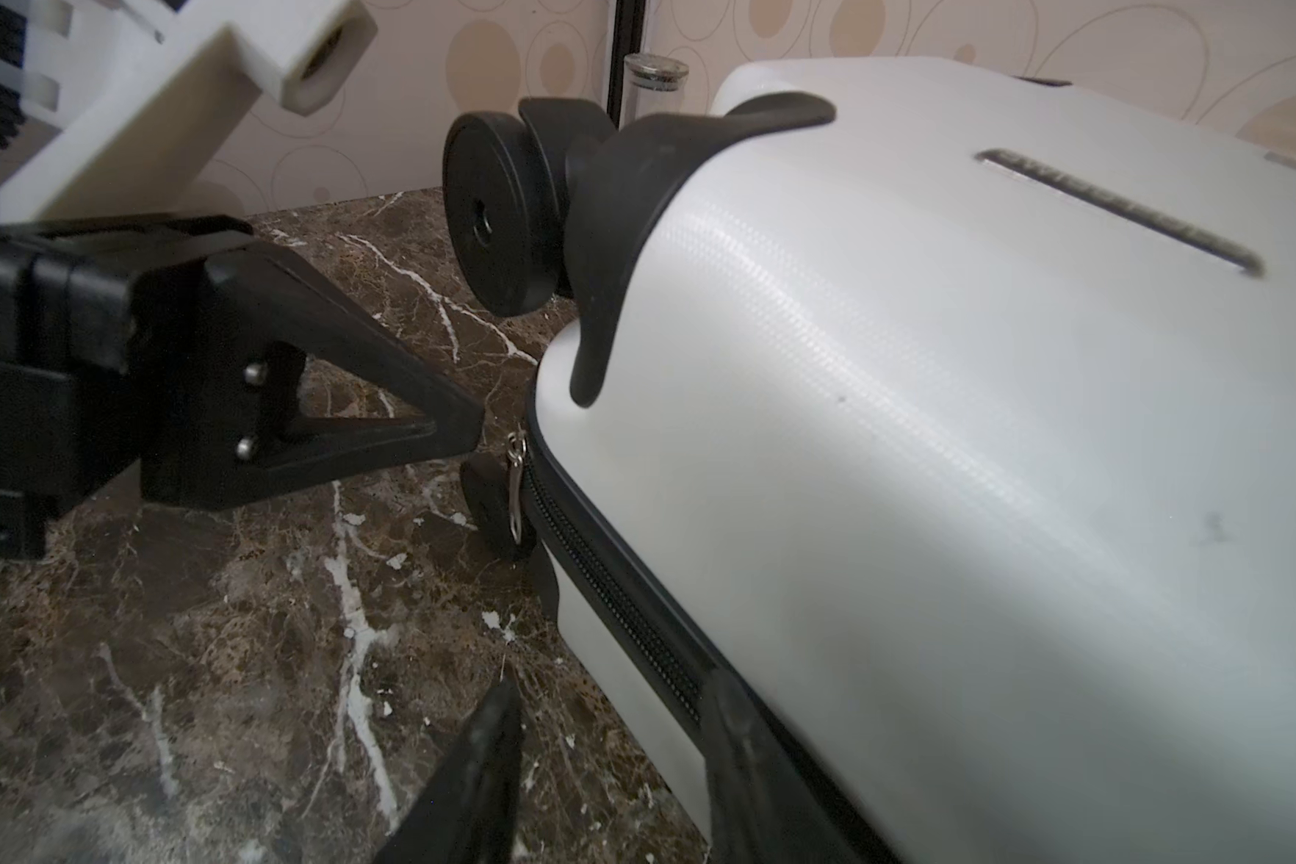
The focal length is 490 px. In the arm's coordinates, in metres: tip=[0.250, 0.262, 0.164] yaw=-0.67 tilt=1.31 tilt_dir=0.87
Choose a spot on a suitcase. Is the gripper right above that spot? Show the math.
Suitcase: at (909, 473)
Where the gripper would land: (565, 861)
Gap right in the picture: about 0.041 m
Gap up in the picture: about 0.017 m
Picture right, in the arm's axes = (cos(yaw), sin(yaw)) = (cos(-0.67), sin(-0.67)) = (0.784, -0.621)
Picture up, in the arm's axes = (-sin(yaw), cos(yaw)) = (0.621, 0.784)
Move = gap right * picture right + gap up * picture up = 0.041 * (0.784, -0.621) + 0.017 * (0.621, 0.784) = (0.043, -0.012) m
Goal = tip + move = (0.250, 0.262) + (0.043, -0.012) = (0.293, 0.250) m
Length of the move = sqrt(0.043^2 + (-0.012)^2) = 0.045 m
Lined up (within 0.02 m)? 0.045 >= 0.02, so no
